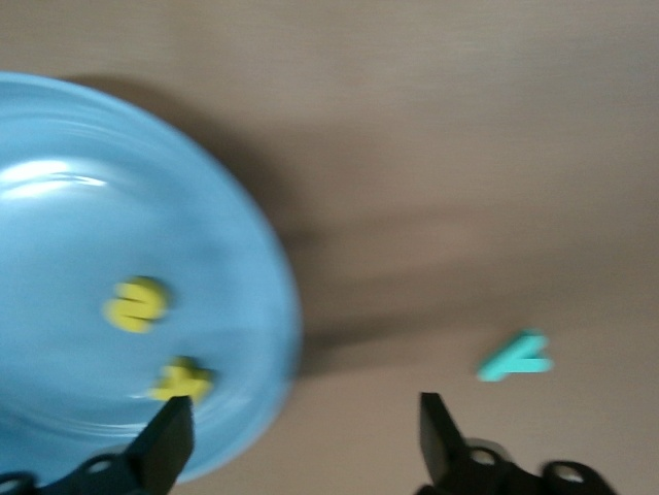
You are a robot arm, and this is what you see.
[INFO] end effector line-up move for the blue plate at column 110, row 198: left: 8.5 centimetres, then up: 8.4 centimetres
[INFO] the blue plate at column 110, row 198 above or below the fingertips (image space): above
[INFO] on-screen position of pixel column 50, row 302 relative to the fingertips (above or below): above
